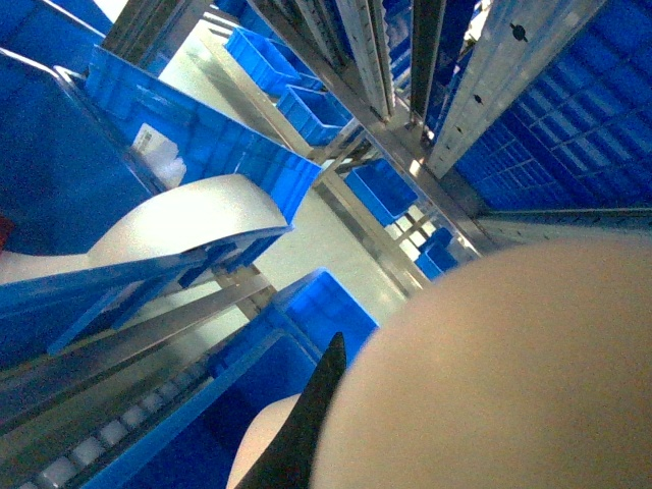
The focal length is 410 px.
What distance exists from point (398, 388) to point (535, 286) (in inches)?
1.02

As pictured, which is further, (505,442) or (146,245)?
(146,245)

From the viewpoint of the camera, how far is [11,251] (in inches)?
22.79

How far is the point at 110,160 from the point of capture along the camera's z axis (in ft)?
1.933

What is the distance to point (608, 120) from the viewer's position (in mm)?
260

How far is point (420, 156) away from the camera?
0.788m

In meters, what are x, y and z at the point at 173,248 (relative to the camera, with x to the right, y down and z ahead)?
(-0.207, -0.008, 0.518)

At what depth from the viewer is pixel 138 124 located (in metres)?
0.638

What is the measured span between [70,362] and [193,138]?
0.364 metres

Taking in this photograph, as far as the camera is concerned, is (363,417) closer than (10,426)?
Yes

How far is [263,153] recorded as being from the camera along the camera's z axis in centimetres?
68.8

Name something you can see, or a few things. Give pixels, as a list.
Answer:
- tray [316, 314]

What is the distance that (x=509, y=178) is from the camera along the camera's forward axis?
550 millimetres

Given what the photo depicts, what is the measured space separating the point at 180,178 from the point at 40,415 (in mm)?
381

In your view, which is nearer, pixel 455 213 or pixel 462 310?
pixel 462 310

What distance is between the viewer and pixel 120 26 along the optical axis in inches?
28.71

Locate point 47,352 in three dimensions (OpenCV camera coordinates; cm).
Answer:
(-31.3, 10.7, 43.9)
